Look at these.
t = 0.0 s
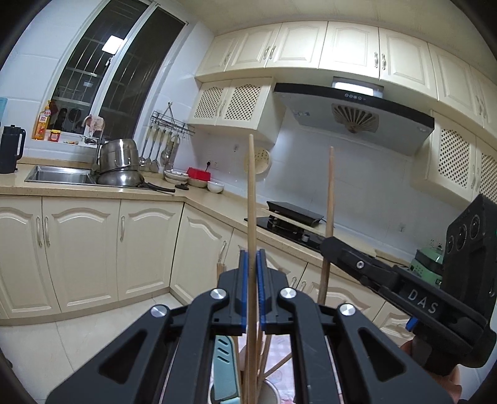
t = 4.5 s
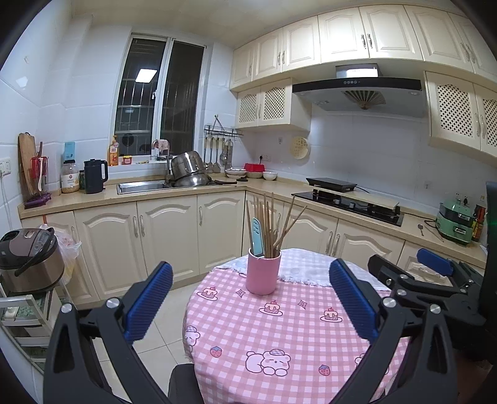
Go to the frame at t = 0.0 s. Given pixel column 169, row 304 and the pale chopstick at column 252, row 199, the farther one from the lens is pixel column 169, row 304.
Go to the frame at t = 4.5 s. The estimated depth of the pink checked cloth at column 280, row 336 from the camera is 0.3 meters.
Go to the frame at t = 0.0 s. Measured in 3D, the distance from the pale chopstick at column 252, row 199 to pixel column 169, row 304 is 1.4 meters.
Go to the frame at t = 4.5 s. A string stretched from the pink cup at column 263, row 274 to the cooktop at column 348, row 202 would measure 0.9 meters.
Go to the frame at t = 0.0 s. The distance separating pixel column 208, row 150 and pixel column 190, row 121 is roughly 0.4 meters.
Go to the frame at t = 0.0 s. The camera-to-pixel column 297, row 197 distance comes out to 1.4 meters.
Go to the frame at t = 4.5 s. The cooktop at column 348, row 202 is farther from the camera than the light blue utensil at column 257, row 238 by 0.6 meters.
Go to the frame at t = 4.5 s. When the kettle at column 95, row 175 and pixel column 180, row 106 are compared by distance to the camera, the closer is the kettle at column 95, row 175.
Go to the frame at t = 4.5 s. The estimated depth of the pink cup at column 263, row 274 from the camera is 0.4 meters.
